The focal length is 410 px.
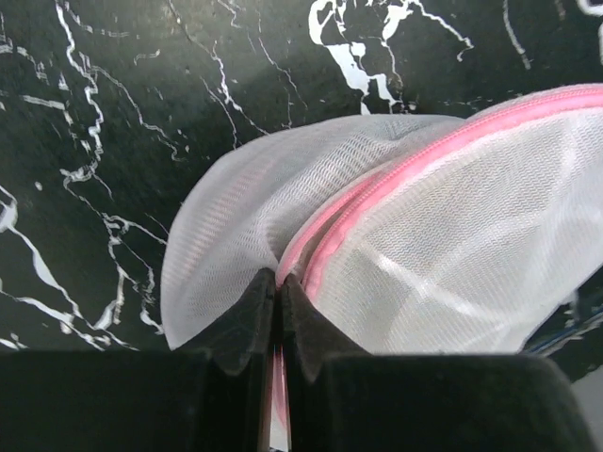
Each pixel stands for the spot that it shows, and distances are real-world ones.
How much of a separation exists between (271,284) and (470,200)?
64 mm

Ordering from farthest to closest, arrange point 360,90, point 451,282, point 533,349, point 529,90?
point 533,349
point 529,90
point 360,90
point 451,282

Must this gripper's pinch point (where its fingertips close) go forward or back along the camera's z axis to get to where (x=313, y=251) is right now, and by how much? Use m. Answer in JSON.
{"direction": "back", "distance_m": 0.018}

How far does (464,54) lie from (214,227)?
167 millimetres

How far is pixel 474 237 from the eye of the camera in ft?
0.424

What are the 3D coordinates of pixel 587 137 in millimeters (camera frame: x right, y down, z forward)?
(82, -26, 119)

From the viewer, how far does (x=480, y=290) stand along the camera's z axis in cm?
14.1

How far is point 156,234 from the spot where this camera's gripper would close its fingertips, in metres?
0.099

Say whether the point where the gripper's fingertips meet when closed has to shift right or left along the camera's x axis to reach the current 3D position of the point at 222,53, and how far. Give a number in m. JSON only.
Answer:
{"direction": "left", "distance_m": 0.029}

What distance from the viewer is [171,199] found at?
0.698ft

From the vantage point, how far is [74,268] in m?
0.214

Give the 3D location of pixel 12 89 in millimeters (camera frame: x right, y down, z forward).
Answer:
(-132, -62, 179)

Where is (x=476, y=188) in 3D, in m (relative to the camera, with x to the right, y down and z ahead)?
(0.051, -0.011, 0.121)

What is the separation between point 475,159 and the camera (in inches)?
4.56

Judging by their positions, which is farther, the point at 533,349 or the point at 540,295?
the point at 533,349

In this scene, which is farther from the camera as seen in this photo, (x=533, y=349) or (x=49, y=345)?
(x=533, y=349)

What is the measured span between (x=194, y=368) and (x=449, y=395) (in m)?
0.020

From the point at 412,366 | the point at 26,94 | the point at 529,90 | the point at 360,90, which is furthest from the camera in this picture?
the point at 529,90

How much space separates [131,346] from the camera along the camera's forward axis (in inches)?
9.33

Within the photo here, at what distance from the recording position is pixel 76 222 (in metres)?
0.206

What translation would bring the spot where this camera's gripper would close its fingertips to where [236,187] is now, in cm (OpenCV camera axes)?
(-1.6, -3.4, 0.9)

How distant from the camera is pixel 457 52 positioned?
0.727ft

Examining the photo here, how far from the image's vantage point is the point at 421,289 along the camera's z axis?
0.136m

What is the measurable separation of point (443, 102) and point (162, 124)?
0.152m

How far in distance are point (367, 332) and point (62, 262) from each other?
166 mm

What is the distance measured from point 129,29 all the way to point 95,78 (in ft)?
0.090

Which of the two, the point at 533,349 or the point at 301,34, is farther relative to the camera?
the point at 533,349
